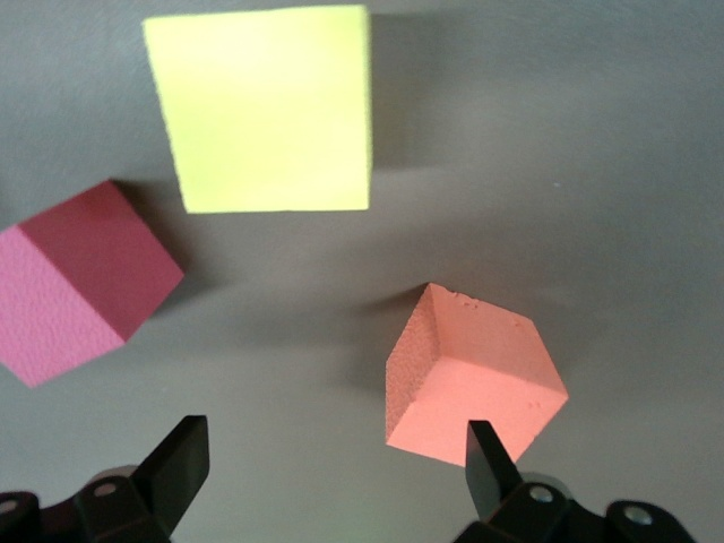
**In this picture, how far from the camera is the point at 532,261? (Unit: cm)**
Roughly 22.1 centimetres.

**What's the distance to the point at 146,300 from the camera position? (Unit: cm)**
Roughly 20.1 centimetres.

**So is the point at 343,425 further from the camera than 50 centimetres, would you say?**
No.

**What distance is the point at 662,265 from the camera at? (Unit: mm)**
Roughly 218 millimetres.

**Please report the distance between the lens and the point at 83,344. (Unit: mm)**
Roughly 183 millimetres.

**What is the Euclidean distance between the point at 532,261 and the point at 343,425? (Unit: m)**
Roughly 0.156 metres.

